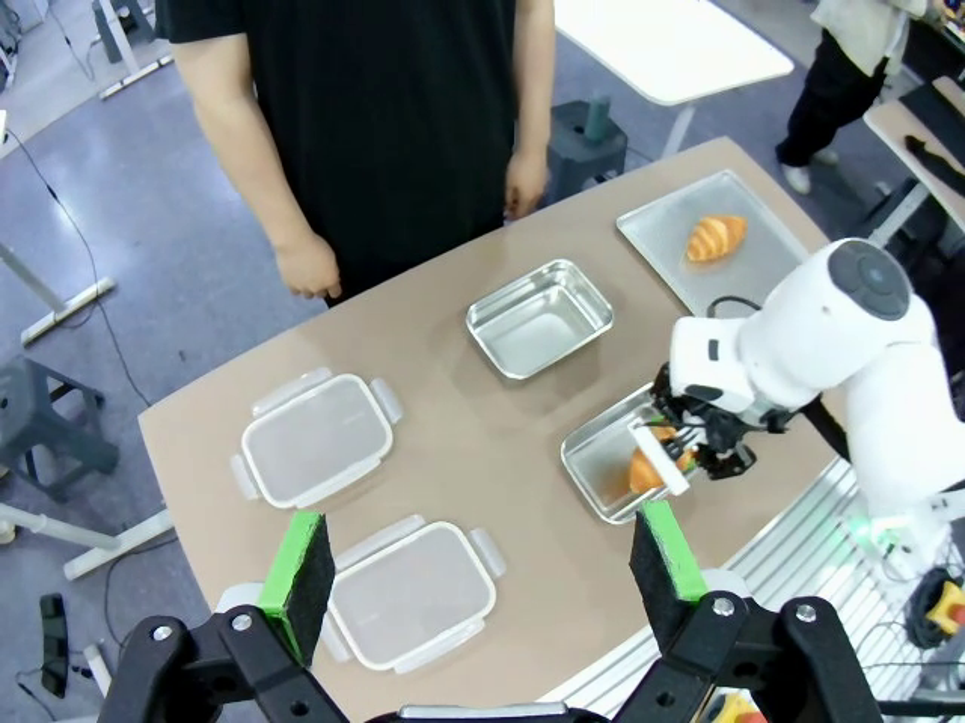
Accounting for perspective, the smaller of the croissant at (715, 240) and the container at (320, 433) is the croissant.
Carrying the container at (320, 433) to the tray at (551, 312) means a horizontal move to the right in the frame.
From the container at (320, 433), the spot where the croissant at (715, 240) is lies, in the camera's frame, 59.0cm to the right, 29.3cm up and 12.2cm forward.
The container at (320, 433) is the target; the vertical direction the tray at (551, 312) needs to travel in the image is down.
